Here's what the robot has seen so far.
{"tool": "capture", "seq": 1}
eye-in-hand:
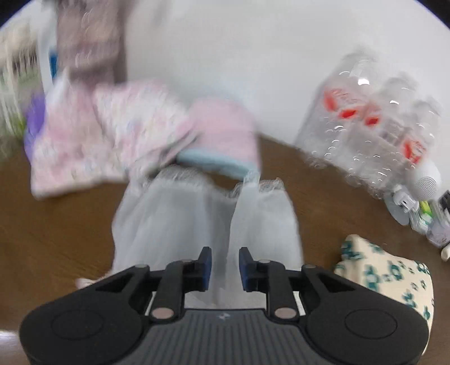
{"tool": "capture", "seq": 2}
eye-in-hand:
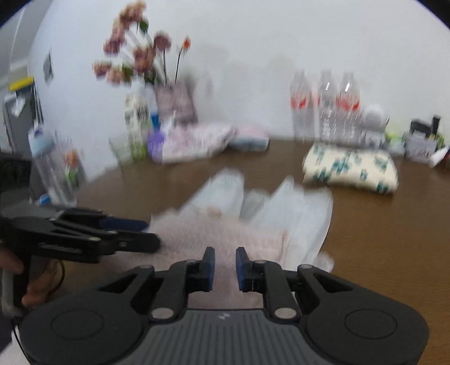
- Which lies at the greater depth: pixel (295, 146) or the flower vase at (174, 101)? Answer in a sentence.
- Measured from the camera, the farther of pixel (295, 146) and the flower vase at (174, 101) is the flower vase at (174, 101).
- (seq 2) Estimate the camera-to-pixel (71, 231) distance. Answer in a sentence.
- The camera is separated from pixel (71, 231) by 0.139 m.
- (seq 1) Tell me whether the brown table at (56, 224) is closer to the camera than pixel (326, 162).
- Yes.
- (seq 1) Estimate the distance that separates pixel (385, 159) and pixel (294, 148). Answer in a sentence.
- Measured point to point, pixel (385, 159) and pixel (294, 148) are 0.167 m apart.
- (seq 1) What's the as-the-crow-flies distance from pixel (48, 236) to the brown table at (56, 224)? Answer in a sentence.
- The segment joining pixel (48, 236) and the brown table at (56, 224) has a length of 0.018 m.
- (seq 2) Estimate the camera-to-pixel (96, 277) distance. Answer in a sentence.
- The range from the camera to pixel (96, 277) is 0.222 m.
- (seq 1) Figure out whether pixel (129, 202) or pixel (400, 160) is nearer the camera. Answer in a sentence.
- Looking at pixel (400, 160) and pixel (129, 202), what sits nearer the lens is pixel (129, 202).
